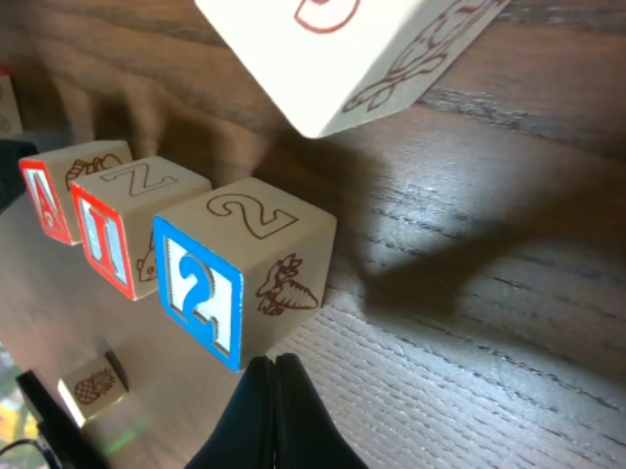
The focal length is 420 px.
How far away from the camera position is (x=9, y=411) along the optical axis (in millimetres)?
1118

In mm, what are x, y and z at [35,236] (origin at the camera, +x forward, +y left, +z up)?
(268, 188, -1)

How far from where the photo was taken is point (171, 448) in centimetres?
24.3

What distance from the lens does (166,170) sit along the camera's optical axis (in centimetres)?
12.2

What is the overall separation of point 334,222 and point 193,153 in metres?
0.05

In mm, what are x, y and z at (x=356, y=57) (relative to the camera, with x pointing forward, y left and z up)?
(45, -4, 19)

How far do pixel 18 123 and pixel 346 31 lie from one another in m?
0.23

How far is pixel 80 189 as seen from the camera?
0.11 metres

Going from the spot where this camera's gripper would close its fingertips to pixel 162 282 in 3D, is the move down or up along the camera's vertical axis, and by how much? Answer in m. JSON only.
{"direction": "up", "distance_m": 0.023}

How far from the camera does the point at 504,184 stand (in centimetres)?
7.0

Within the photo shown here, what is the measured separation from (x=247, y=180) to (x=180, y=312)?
0.118 ft

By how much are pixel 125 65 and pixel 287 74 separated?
0.321ft

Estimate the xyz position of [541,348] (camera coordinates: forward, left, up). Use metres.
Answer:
(0.077, -0.039, -0.020)

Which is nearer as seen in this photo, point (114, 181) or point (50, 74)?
point (114, 181)

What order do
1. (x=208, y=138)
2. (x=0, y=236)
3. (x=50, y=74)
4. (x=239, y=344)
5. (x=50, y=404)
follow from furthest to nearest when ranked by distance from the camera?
(x=50, y=404)
(x=0, y=236)
(x=50, y=74)
(x=208, y=138)
(x=239, y=344)

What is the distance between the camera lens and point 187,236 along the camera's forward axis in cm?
8.4

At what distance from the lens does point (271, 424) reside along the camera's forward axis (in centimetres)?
6.7

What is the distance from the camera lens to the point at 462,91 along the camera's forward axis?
0.226 feet

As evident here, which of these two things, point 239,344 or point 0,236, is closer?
point 239,344

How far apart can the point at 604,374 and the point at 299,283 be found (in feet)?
0.18

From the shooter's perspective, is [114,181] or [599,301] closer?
[599,301]

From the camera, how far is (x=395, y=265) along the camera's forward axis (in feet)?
0.29

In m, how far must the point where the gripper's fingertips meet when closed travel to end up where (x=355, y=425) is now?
0.04

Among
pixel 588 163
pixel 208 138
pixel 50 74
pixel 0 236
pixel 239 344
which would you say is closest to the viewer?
pixel 588 163

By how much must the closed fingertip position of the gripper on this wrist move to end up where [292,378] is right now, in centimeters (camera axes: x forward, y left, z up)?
(-1.5, -0.6, 0.7)

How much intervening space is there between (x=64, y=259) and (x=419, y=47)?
0.26 m

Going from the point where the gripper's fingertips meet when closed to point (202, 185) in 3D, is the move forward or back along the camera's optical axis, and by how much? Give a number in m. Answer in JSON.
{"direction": "forward", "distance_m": 0.023}
